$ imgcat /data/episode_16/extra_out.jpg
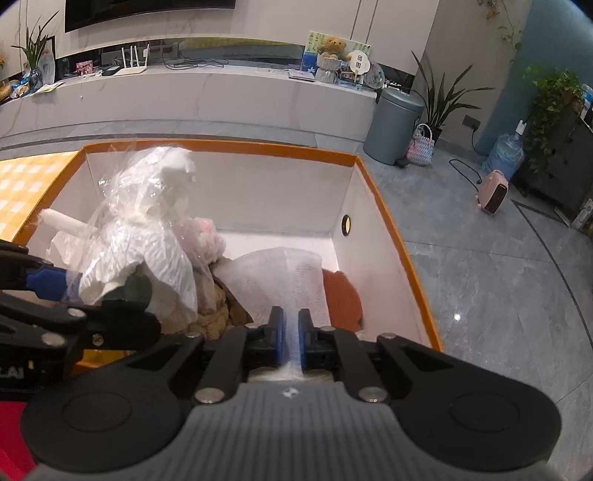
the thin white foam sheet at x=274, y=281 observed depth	16.4 cm
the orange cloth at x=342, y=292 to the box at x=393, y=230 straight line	7.9 cm
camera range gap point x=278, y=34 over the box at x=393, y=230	109.0 cm
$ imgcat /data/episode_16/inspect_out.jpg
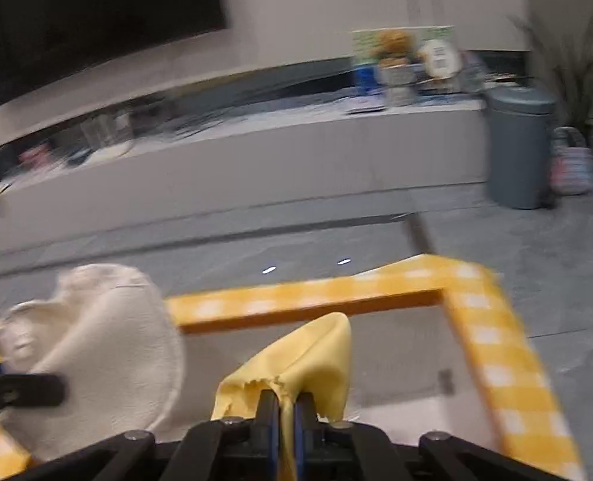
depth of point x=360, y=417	36.0 cm
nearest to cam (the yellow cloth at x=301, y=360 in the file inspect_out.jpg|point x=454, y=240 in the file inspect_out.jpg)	the yellow cloth at x=301, y=360 in the file inspect_out.jpg
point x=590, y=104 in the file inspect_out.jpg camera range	144.5 cm
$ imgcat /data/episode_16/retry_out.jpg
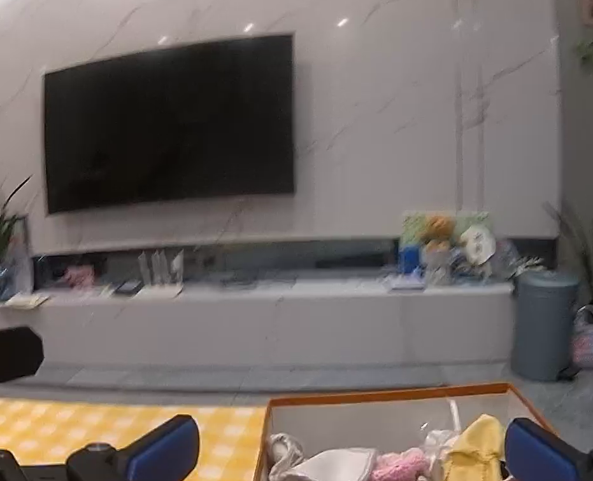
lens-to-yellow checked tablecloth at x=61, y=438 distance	64.8 cm
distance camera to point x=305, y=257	212.6 cm
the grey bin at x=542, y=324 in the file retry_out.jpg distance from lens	157.5 cm
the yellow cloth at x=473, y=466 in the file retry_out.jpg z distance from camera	40.7 cm
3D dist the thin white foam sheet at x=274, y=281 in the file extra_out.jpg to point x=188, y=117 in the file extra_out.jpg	161.4 cm
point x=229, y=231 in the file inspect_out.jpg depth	162.1 cm
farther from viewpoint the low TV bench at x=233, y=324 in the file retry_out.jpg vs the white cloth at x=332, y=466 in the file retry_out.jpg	the low TV bench
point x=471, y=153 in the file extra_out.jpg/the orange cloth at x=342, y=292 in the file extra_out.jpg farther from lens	point x=471, y=153 in the file extra_out.jpg
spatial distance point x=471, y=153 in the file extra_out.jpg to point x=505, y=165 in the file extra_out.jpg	32.3 cm
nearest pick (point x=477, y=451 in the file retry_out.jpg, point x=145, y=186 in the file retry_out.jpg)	point x=477, y=451 in the file retry_out.jpg
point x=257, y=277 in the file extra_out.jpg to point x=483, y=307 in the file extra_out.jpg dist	104.3 cm
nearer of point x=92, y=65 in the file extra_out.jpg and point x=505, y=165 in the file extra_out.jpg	point x=92, y=65 in the file extra_out.jpg
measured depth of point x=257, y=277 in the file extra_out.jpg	16.7 cm
